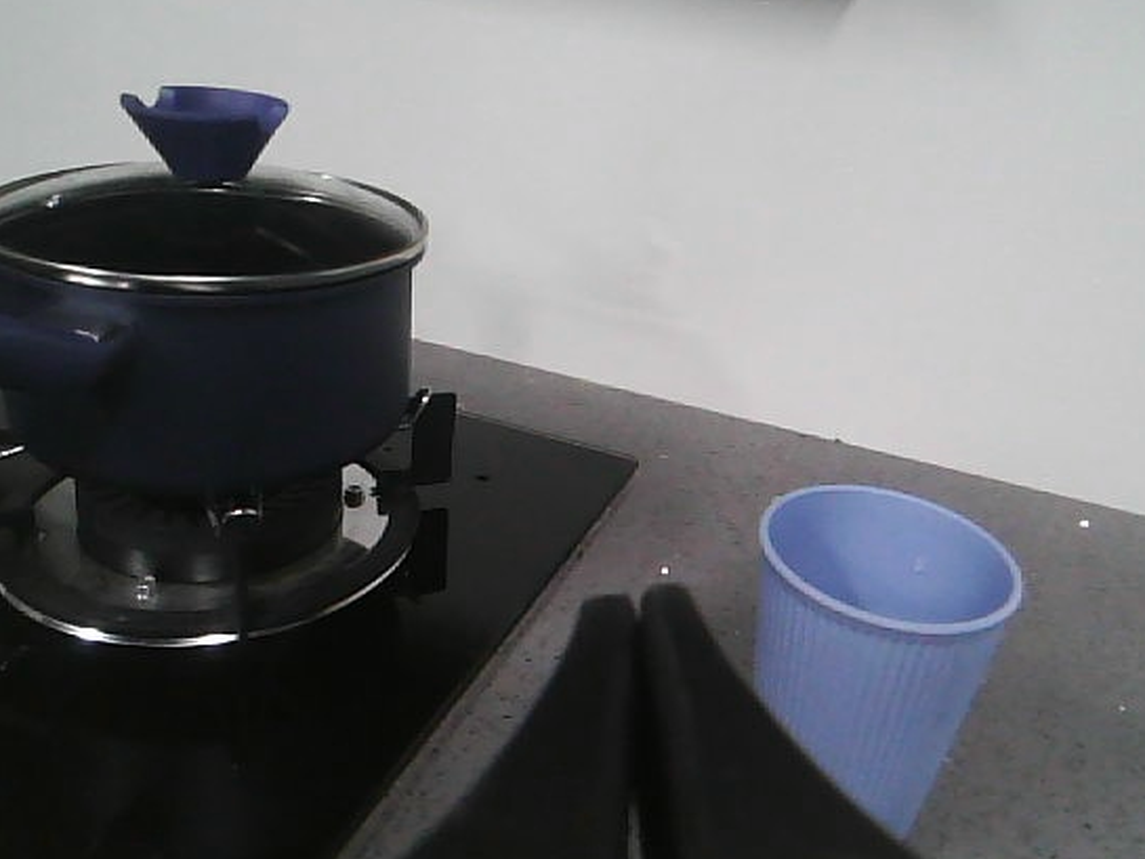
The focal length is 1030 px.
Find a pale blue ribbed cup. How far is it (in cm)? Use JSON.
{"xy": [889, 593], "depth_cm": 36.8}
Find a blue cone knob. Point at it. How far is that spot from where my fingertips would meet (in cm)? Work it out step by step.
Where the fingertips would meet: pixel (648, 666), depth ≈ 11.7 cm
Blue cone knob: pixel (211, 131), depth ≈ 39.5 cm
Ahead = object depth − fingertip depth = 39.5 − 11.7 = 27.8 cm
Right of the fingertips ≈ -16.5 cm
Down from the fingertips ≈ -13.0 cm
Straight-line distance = √(ahead² + right² + down²) = √(27.8² + (-16.5)² + (-13.0)²) = 34.8 cm
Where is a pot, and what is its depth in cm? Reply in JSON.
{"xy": [194, 334], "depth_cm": 34.1}
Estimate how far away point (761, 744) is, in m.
0.081
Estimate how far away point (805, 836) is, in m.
0.068
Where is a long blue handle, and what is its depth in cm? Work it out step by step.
Pixel: (19, 355)
Opposite edges: (37, 391), (45, 324)
Size in the image = √((45 − 37)² + (391 − 324)²) = 67 px
True size ≈ 2.1 cm
Depth = focal length × true size / size in the image = 1030 × 2.1 / 67 = 32.3 cm
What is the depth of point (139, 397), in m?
0.347
